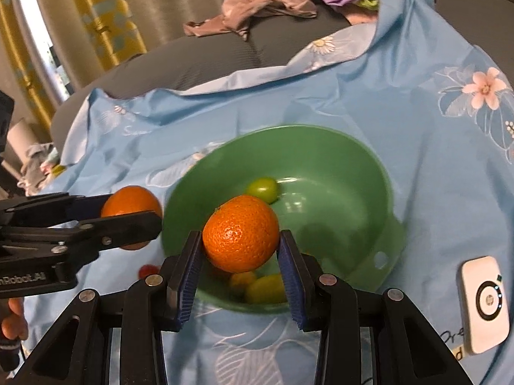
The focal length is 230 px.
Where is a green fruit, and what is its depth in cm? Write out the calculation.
Pixel: (264, 189)
Opposite edges: (251, 182), (278, 195)
Span in the image = √((278 − 251)² + (195 − 182)²) = 30 px
True span ≈ 3.6 cm
Depth = focal length × true span ÷ span in the image = 230 × 3.6 ÷ 30 = 27.6 cm
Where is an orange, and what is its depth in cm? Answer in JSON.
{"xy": [241, 235], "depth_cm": 10.1}
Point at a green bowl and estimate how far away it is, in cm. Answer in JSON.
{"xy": [335, 203], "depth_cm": 24.4}
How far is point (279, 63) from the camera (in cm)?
53.2
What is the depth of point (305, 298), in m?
0.071
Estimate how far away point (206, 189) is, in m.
0.271
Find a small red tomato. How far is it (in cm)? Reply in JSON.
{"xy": [148, 267], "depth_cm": 23.9}
